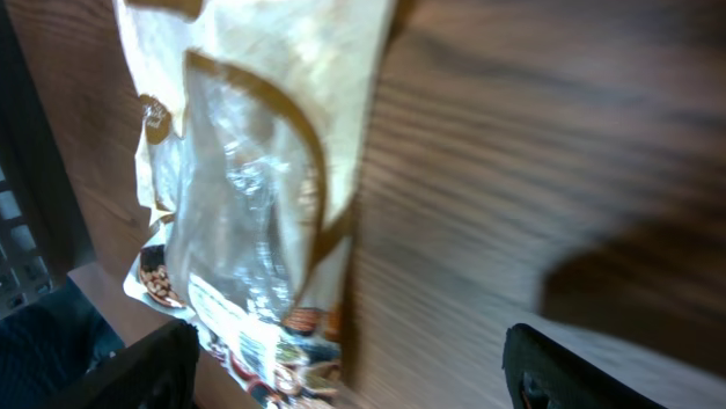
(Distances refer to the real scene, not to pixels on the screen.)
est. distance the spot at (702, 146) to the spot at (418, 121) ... 2.4 in
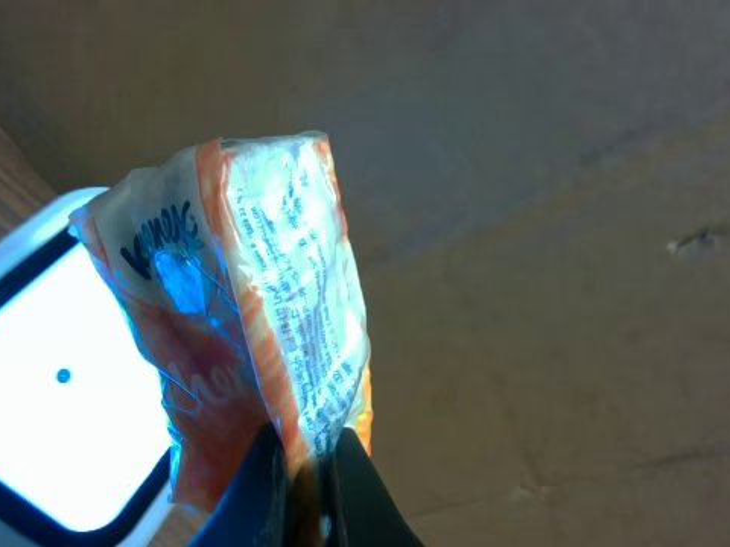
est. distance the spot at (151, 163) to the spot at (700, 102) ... 8.8 in
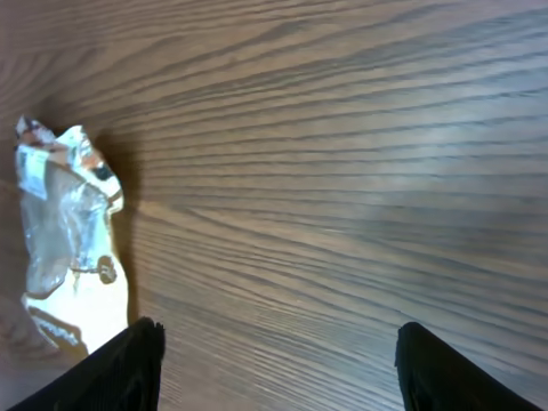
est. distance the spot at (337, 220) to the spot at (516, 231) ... 3.5 in
